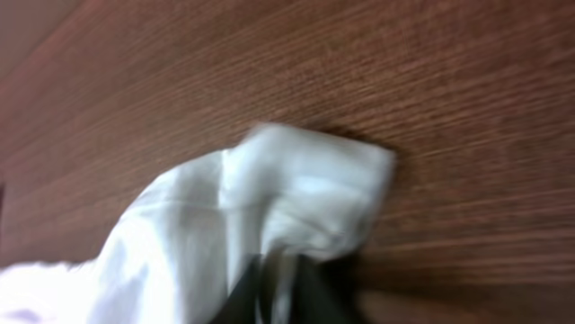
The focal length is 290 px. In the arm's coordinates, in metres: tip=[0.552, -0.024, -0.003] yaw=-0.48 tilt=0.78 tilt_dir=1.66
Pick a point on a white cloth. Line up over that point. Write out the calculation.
White cloth: pixel (270, 198)
Going straight down, the gripper lands at: (295, 265)
Offset right in the picture ≈ -0.006 m
Offset up in the picture ≈ 0.023 m
Picture right, in the arm's axes = (cos(yaw), sin(yaw)) = (cos(-0.48), sin(-0.48)) = (0.887, -0.462)
Picture up, in the arm's axes = (-sin(yaw), cos(yaw)) = (0.462, 0.887)
Move = offset right * picture right + offset up * picture up = -0.006 * (0.887, -0.462) + 0.023 * (0.462, 0.887) = (0.005, 0.023) m
Target = tip + move = (0.552, -0.024) + (0.005, 0.023) = (0.557, -0.001) m
Length of the move = sqrt(0.005^2 + 0.023^2) = 0.024 m
Lined up to begin with (within 0.02 m)? 0.024 >= 0.02, so no
